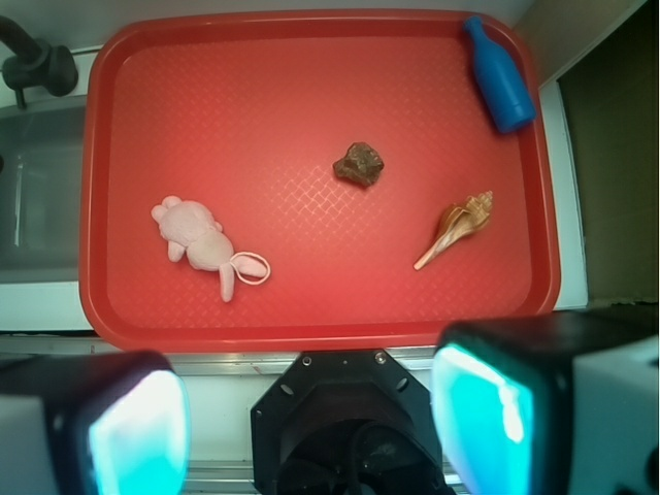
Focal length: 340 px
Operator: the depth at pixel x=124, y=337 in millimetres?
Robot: 277 mm
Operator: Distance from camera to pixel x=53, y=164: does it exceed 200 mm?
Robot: Yep
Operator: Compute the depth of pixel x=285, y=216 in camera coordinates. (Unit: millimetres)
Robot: 296 mm
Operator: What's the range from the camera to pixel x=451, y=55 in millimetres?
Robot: 309 mm
